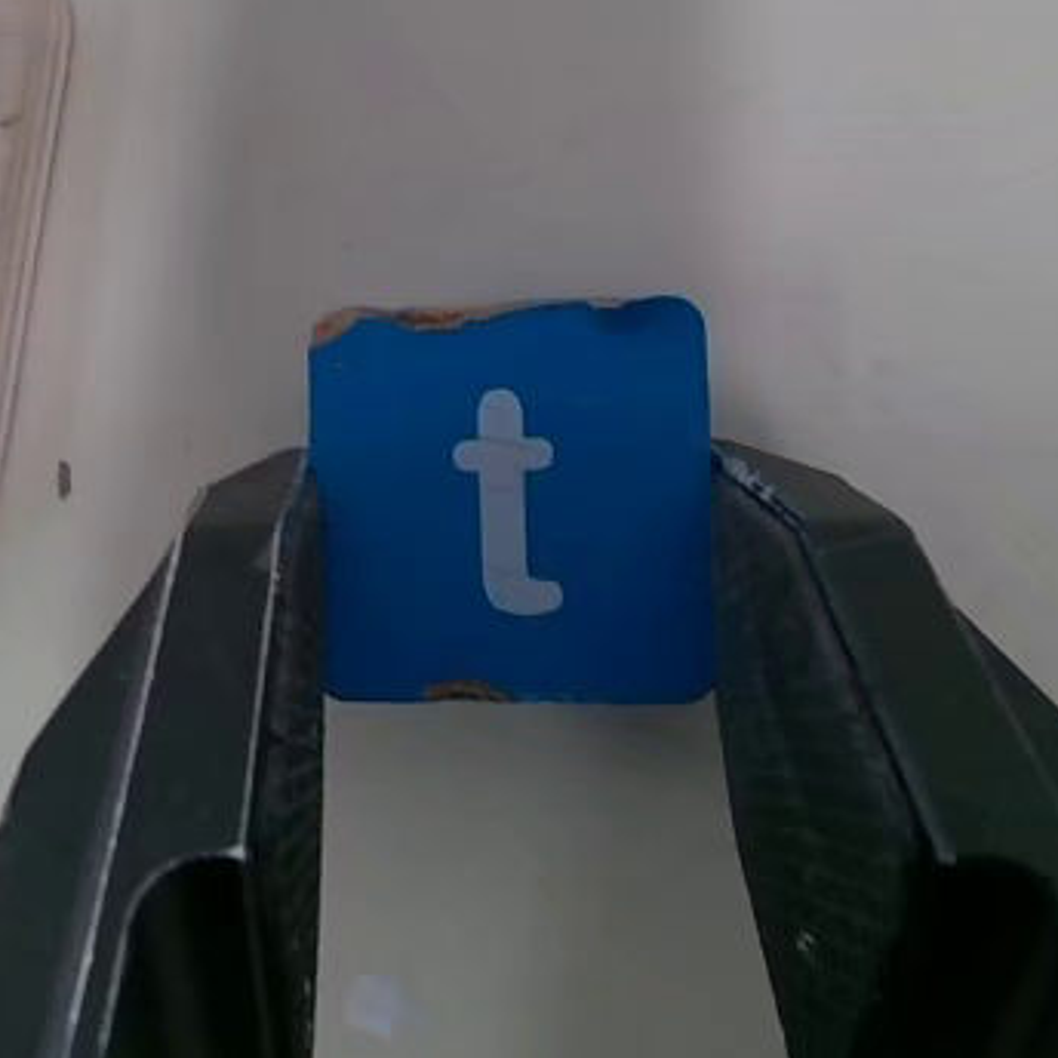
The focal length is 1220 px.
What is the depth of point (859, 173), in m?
0.102
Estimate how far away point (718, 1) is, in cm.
10.6
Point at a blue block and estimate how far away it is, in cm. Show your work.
Location: (509, 462)
Edge pixels: (507, 312), (517, 697)
Span in the image = sqrt((517 - 507)^2 + (697 - 312)^2) = 385 px
Real span ≈ 3.0 cm
Distance from the camera = focal length * real span / span in the image = 1220 * 3.0 / 385 = 9.5 cm
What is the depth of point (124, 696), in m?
0.068
